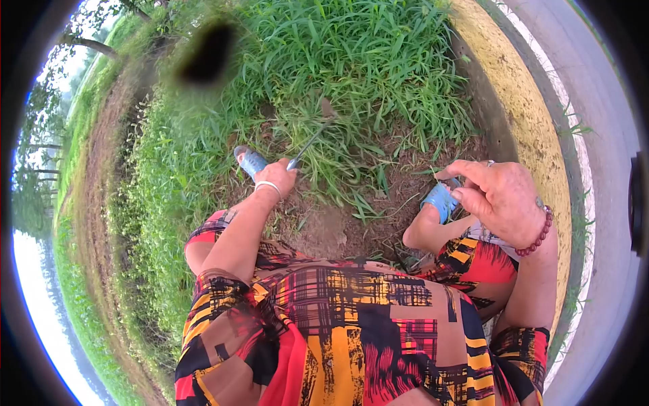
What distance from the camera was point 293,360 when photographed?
0.143 m

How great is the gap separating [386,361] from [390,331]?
0.037 m

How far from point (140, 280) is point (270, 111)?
369.9 cm

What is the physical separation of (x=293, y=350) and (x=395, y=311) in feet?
0.399

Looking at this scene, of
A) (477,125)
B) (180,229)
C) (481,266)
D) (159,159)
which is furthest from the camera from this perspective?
(159,159)

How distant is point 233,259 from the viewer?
292mm

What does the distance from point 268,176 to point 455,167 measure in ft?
1.170

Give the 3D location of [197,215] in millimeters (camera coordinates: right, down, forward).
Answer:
(-638, 52, 864)

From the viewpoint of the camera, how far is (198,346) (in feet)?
0.456

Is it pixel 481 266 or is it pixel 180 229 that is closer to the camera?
pixel 481 266

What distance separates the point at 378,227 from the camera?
0.653 m

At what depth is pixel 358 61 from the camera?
587 mm

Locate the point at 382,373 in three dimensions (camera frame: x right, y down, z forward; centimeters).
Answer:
(5.1, 16.2, 14.6)

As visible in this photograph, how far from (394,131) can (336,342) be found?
639mm

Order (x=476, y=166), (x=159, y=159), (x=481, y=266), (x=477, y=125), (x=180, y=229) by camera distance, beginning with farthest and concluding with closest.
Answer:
(x=159, y=159), (x=180, y=229), (x=477, y=125), (x=481, y=266), (x=476, y=166)

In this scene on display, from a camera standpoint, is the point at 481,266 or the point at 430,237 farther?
the point at 430,237

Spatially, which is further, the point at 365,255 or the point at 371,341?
the point at 365,255

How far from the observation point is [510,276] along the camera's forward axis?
0.636 feet

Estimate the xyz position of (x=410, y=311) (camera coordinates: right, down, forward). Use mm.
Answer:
(93, 122, 203)

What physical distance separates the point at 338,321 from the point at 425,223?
40.5 centimetres

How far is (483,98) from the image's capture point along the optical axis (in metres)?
0.449

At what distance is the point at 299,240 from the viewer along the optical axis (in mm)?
730

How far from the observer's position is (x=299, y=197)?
28.73 inches
